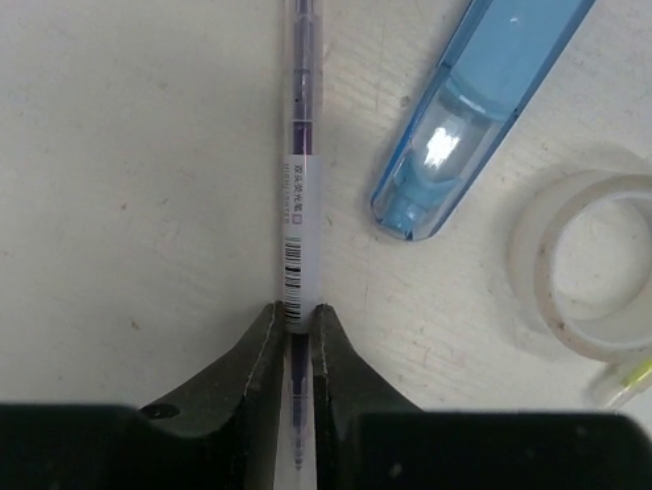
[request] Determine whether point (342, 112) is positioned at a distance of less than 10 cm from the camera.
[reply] No.
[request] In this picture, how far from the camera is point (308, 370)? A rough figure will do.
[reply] 15 cm.
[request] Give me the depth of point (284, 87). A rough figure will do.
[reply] 14 cm.
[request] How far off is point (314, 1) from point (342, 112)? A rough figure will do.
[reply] 3 cm.
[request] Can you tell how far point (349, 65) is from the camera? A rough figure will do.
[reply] 14 cm.
